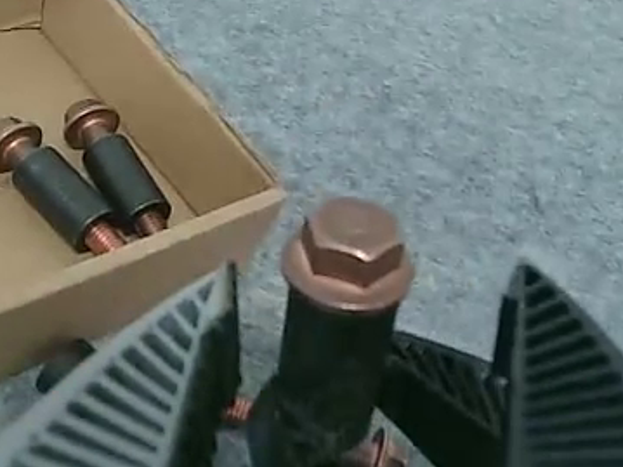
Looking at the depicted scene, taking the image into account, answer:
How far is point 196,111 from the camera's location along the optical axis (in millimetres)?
267

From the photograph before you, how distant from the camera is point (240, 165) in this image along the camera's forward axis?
10.28 inches

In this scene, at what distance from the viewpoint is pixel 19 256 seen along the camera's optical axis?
24.4 cm

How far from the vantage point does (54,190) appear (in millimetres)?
242

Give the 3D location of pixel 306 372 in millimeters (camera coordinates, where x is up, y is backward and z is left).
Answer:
(-19, -111, 1)

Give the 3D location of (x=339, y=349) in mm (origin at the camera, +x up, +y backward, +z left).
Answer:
(-16, -107, -4)

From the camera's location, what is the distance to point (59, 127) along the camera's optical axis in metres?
0.281

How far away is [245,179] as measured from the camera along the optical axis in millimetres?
261

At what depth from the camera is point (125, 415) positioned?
0.091m

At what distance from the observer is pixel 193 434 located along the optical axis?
96mm
